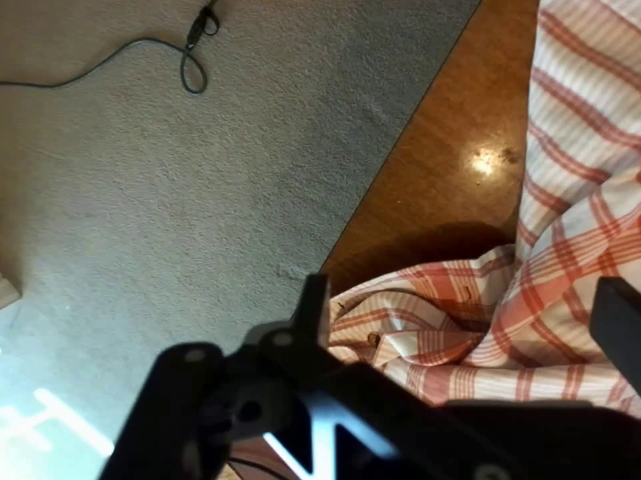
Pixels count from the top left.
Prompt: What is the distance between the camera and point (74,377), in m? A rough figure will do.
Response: Maybe 2.17 m.

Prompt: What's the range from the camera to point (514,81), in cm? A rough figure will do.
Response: It's roughly 32 cm from the lens.

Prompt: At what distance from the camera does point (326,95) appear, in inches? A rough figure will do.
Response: Roughly 46 in from the viewpoint.

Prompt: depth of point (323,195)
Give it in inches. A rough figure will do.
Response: Looks like 50 in.

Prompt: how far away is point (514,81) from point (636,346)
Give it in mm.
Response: About 244 mm.

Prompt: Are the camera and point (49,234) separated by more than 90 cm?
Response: Yes

